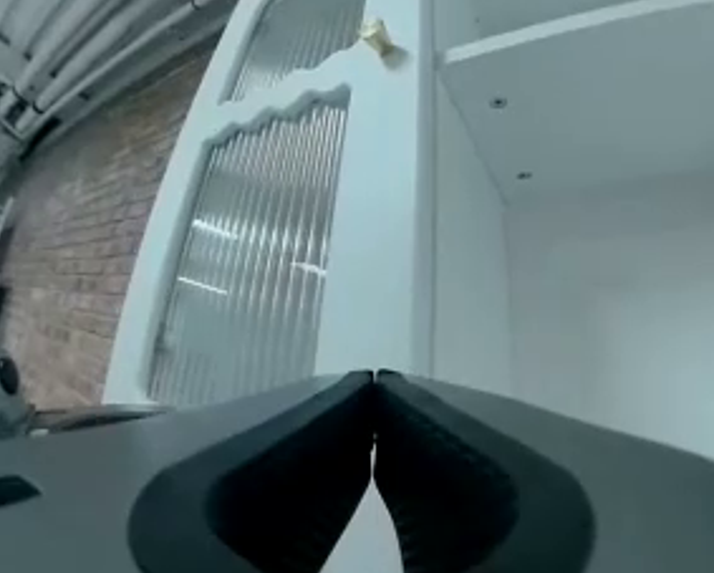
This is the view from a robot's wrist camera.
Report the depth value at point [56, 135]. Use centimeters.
approximately 220.0 cm
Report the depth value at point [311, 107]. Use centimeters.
approximately 28.9 cm
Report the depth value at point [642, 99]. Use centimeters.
approximately 23.6 cm
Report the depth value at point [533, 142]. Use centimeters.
approximately 31.2 cm
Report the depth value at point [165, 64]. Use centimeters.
approximately 142.6 cm
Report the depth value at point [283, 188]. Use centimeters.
approximately 28.6 cm
